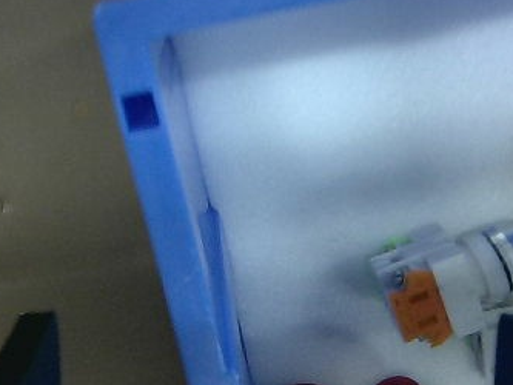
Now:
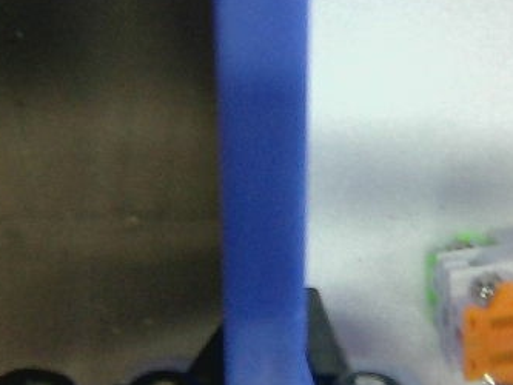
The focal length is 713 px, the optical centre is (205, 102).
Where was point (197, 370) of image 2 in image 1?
on the gripper
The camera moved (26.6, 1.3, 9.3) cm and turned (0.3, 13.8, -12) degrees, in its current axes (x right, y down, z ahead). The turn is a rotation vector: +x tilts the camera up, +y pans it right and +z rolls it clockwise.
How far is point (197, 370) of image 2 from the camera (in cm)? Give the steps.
Match in image 1: it moves with the camera, so can't triangulate
Estimated depth ≈ 12.0 cm
